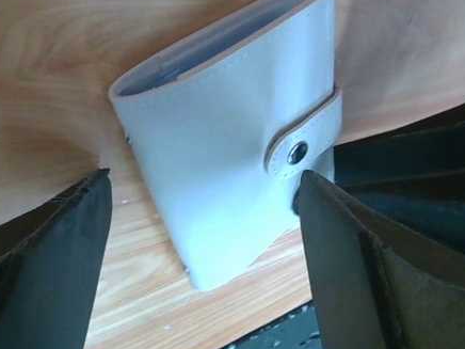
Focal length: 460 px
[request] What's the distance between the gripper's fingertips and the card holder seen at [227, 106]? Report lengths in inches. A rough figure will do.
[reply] 1 inch.
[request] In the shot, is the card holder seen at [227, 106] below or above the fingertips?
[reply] In the shot, the card holder seen at [227, 106] is above the fingertips.
